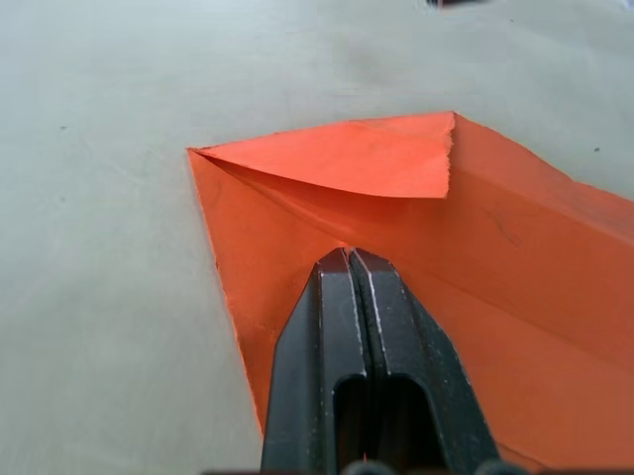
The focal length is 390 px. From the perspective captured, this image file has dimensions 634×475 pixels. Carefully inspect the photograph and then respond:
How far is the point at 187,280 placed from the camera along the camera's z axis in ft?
0.332

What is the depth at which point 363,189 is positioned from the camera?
0.111 meters

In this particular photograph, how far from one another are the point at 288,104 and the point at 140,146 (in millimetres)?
55

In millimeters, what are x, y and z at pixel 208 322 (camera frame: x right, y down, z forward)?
(-26, 20, 92)

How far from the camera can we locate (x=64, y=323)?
9.2 cm

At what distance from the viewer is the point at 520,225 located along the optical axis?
0.116 meters

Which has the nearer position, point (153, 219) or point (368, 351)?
point (368, 351)

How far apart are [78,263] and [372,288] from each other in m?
0.079

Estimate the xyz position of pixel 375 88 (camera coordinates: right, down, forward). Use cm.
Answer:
(2.4, -6.0, 15.8)

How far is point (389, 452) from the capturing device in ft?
0.201

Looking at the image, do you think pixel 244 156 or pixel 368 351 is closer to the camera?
pixel 368 351

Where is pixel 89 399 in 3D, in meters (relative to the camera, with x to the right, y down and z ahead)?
(-0.048, 0.034, 0.081)

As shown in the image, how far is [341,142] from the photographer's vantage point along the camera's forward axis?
12.7 cm

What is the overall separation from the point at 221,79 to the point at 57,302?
95 millimetres

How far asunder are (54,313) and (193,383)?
0.039m

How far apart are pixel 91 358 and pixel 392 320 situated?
0.068m

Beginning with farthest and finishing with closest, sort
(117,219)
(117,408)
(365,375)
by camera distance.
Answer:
(117,219) → (117,408) → (365,375)

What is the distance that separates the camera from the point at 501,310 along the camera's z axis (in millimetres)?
105

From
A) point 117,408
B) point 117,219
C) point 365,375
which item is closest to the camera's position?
point 365,375

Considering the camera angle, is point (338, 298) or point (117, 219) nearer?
point (338, 298)

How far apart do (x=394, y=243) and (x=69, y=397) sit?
85mm

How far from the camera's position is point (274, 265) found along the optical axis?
9.7 cm

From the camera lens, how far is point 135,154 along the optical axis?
0.119 metres
